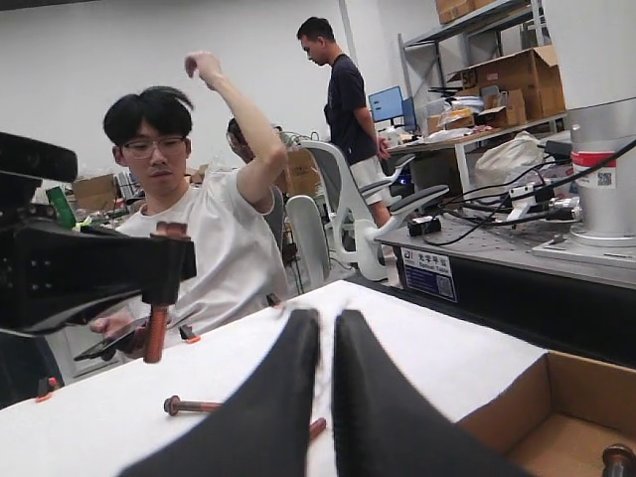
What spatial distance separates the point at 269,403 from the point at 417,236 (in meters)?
0.71

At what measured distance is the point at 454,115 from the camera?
324.8 centimetres

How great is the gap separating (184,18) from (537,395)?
395.9 centimetres

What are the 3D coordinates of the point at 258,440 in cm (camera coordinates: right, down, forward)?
(-0.9, 2.9, 6.4)

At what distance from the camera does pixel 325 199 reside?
2285 mm

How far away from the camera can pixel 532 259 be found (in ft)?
1.81

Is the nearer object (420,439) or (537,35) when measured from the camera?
(420,439)

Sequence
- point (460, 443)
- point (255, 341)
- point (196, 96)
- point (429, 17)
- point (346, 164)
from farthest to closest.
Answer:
point (429, 17) → point (196, 96) → point (346, 164) → point (255, 341) → point (460, 443)

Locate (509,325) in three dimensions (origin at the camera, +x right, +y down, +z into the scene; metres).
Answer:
(0.218, 0.128, 0.578)

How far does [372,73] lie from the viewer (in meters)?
4.71

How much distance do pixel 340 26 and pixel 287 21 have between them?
1.946 feet

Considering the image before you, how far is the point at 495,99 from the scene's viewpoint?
3.28 metres

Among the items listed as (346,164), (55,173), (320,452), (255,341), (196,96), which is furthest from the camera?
(196,96)

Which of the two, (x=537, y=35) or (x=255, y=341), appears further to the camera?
(x=537, y=35)

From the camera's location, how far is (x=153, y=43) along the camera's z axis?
364.6 centimetres

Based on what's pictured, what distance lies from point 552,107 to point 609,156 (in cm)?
310.2

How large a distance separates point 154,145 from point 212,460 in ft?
3.13

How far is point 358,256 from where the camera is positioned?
2.00 m

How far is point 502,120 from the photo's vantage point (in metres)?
3.27

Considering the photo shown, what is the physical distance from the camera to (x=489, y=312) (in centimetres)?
61.6

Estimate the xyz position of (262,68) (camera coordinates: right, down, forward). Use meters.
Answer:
(-0.518, -1.239, 4.048)

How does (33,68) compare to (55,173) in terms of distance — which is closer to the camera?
(55,173)

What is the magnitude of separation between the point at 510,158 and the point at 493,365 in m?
2.75
